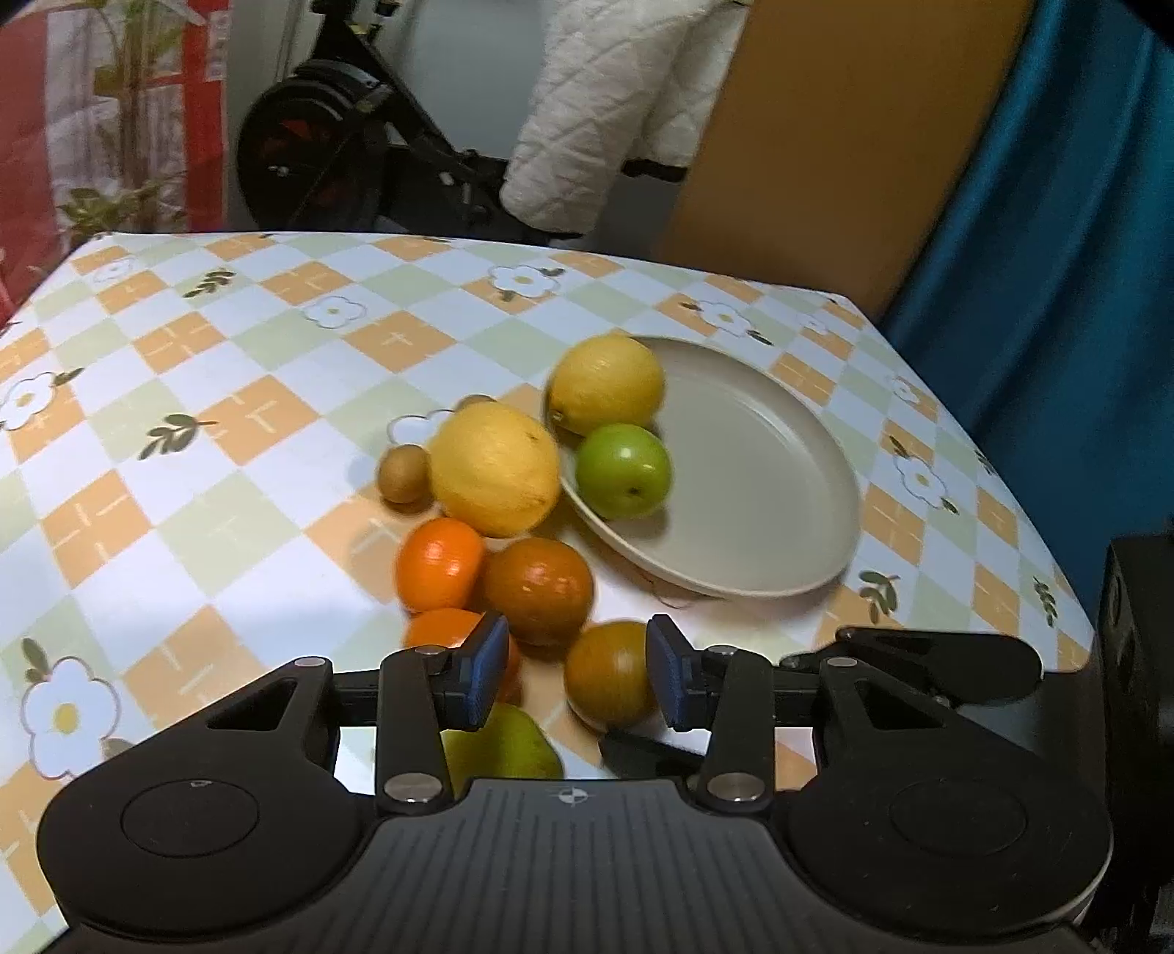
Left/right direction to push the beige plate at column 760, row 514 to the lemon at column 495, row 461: left.
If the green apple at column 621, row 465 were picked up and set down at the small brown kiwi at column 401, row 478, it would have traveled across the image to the left.
